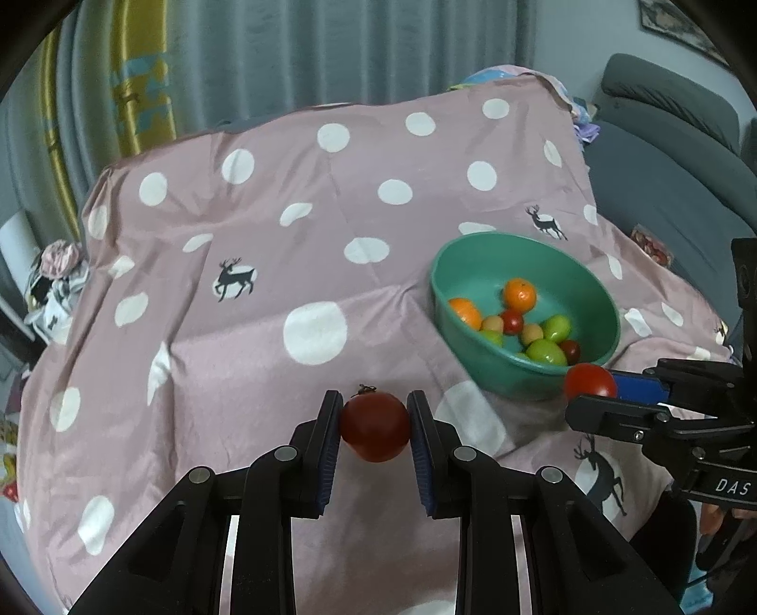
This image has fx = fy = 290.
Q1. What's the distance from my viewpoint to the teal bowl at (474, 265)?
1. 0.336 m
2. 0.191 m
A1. 1

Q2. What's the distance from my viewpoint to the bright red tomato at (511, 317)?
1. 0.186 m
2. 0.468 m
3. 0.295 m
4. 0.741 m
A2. 3

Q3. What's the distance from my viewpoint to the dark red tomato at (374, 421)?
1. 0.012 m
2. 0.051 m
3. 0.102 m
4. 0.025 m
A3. 3

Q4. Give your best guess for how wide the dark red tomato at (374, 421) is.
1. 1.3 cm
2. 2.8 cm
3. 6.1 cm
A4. 2

